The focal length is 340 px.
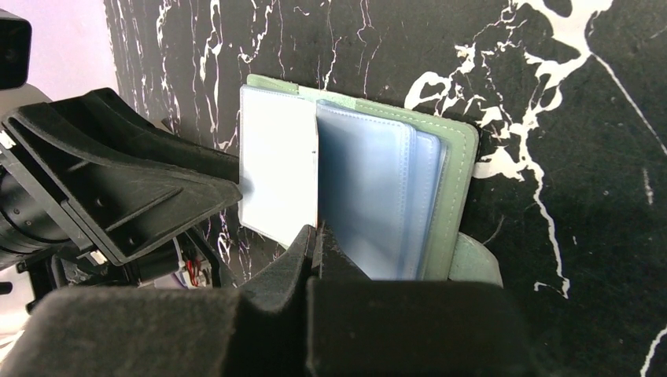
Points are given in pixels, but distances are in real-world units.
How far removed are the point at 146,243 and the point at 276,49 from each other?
0.478ft

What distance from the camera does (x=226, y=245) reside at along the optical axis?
0.33 metres

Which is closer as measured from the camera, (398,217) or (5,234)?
(398,217)

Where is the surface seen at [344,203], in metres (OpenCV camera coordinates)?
(0.005, 0.006, 0.162)

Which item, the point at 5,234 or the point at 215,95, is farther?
the point at 215,95

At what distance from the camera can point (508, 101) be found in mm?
109

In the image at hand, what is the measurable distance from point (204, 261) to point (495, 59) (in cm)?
36.8

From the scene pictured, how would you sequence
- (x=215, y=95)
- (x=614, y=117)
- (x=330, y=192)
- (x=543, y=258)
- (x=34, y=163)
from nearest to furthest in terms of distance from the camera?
(x=614, y=117) < (x=543, y=258) < (x=330, y=192) < (x=34, y=163) < (x=215, y=95)

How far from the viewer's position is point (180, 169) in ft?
0.67

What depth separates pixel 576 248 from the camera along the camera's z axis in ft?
0.34

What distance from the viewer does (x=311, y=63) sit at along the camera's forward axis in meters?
0.18

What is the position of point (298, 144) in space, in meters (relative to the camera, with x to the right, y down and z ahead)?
(-0.018, -0.024, 0.175)

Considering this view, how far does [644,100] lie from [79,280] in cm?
44.3

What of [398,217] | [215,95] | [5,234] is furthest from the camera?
[215,95]

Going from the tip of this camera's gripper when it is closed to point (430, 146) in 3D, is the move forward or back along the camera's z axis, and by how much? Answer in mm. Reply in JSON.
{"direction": "back", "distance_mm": 27}

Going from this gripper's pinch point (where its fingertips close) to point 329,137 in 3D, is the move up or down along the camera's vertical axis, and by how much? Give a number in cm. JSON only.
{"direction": "up", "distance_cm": 4.3}

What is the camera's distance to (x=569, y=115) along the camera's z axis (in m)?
0.10

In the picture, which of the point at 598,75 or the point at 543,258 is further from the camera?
the point at 543,258

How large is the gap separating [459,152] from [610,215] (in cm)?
4.6

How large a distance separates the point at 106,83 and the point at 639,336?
71.5 cm

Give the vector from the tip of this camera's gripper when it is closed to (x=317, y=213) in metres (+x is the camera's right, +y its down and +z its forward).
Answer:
(-0.001, -0.007, 0.025)

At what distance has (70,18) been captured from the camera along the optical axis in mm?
514

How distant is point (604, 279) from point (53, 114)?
0.26 m

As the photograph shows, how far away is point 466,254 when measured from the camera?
129 mm

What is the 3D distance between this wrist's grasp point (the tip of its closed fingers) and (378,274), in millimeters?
36

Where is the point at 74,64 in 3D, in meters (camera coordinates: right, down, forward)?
(-0.414, -0.203, 0.538)

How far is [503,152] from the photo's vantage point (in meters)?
0.11
